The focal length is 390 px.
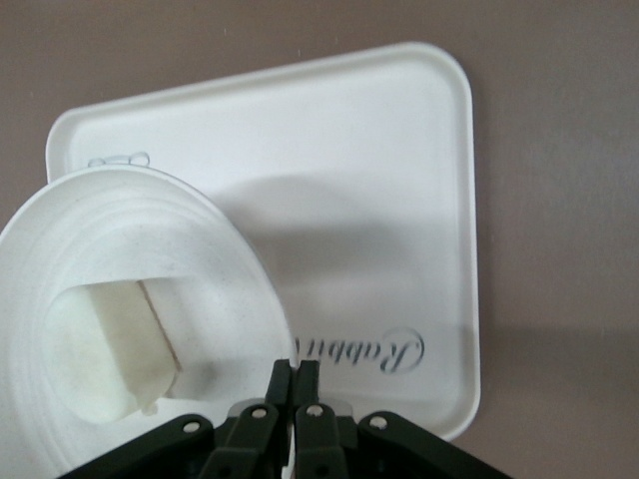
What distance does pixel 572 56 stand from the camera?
19.4cm

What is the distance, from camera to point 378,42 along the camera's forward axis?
0.22 m

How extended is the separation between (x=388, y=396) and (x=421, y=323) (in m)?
0.05

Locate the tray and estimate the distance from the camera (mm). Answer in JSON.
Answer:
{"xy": [399, 199], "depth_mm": 221}

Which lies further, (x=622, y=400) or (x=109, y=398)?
(x=622, y=400)

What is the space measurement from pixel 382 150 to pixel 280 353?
126 millimetres

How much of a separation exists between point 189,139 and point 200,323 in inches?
5.35

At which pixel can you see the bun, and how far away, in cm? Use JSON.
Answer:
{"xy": [110, 349], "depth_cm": 16.4}

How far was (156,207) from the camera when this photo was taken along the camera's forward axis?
0.19 metres

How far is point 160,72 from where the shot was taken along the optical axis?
27.4 centimetres

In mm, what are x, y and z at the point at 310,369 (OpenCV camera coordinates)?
(-5, 50, 149)

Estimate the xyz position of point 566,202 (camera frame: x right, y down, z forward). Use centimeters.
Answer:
(12.7, -2.0, 19.9)

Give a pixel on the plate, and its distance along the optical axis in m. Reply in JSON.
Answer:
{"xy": [224, 250], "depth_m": 0.180}

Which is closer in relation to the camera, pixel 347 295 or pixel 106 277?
pixel 106 277

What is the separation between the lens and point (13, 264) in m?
0.20

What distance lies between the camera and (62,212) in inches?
7.71

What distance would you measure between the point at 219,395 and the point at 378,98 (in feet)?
0.59

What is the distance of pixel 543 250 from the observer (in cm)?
20.4

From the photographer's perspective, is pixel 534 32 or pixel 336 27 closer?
pixel 534 32

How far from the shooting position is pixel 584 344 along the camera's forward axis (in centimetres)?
20.0
